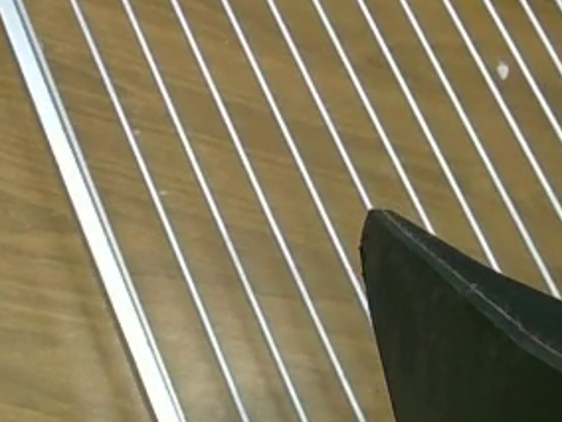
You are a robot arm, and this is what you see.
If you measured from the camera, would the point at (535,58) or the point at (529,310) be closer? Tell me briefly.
The nearer one is the point at (529,310).
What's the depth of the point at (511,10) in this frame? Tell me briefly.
Roughly 19.1 in.
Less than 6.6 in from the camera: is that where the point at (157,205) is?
No
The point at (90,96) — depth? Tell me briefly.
Estimated at 14.8 in.
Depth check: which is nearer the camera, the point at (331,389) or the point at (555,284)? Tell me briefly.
The point at (331,389), I think.
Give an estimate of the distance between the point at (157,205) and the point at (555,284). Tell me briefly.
Best guess: 8.6 in.
